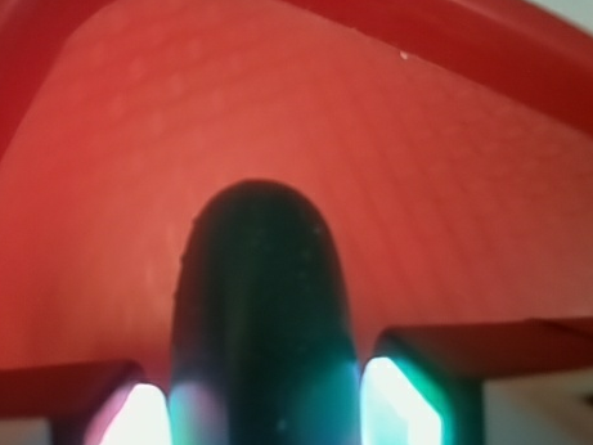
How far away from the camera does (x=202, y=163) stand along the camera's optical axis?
0.353 feet

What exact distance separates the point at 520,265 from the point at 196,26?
0.11 m

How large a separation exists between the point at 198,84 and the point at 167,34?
0.056ft

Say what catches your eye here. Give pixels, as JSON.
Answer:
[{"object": "plastic pickle", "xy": [261, 350]}]

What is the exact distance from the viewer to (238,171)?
10.8 cm

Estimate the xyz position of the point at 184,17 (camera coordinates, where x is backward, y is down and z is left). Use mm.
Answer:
(-114, -56, 30)

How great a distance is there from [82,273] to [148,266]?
0.02 metres

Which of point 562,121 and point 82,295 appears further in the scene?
point 562,121

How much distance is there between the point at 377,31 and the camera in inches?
4.63

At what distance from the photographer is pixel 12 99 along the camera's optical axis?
10.1cm

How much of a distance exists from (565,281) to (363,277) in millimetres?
55

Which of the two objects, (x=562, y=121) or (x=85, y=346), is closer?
(x=85, y=346)

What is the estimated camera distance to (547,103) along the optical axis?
0.12 m

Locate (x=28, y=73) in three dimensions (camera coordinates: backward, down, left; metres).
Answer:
(-0.103, -0.039, 0.069)

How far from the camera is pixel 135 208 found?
104mm

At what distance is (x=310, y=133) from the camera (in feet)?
0.37

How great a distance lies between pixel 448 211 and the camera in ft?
0.37
